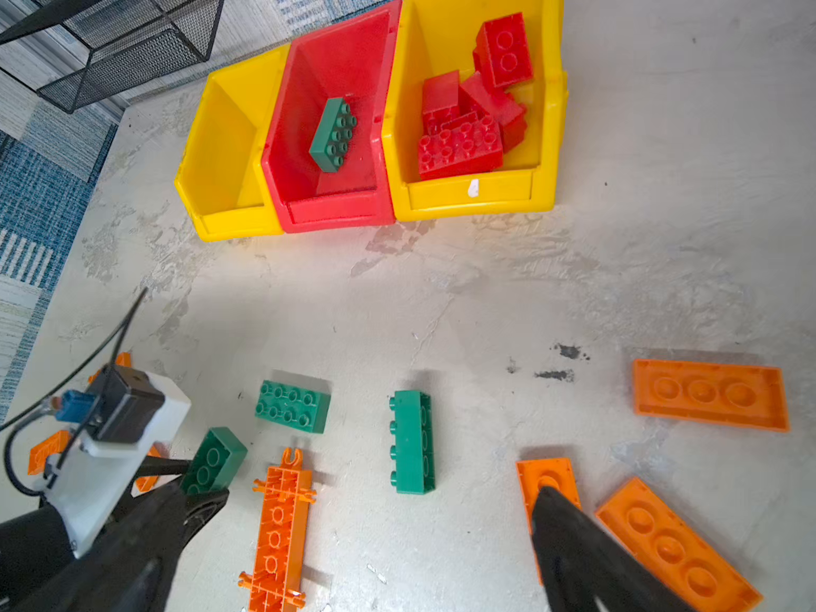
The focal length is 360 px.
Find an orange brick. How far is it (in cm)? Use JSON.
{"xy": [695, 391], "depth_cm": 20.5}
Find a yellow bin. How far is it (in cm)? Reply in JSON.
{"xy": [439, 25], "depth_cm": 31.6}
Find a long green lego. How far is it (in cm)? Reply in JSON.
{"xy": [411, 402], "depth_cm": 25.2}
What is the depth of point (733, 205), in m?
0.231
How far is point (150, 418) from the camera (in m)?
0.211
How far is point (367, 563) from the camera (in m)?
0.263
